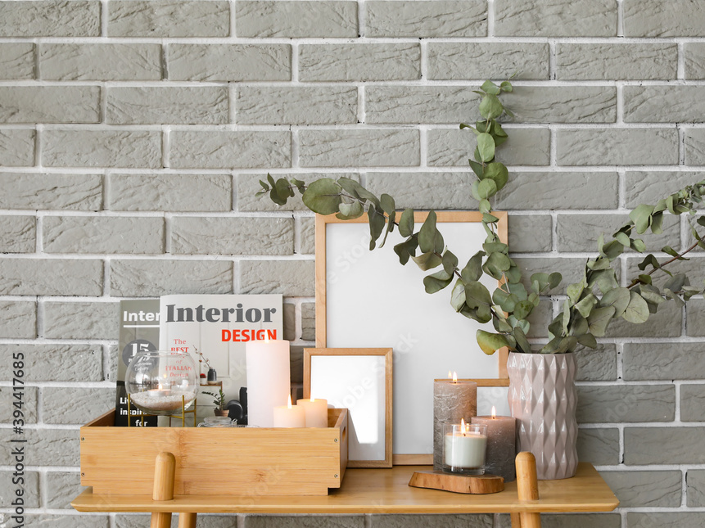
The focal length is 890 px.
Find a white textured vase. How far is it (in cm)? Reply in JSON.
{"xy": [545, 410], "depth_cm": 146.4}
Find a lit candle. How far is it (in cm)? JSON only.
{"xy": [450, 409], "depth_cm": 147.6}
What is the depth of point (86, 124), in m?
1.628
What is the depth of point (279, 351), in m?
1.501
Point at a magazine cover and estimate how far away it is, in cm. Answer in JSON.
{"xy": [218, 336], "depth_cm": 158.0}
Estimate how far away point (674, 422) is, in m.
1.626
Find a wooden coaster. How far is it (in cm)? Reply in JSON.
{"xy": [458, 482], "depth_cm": 139.9}
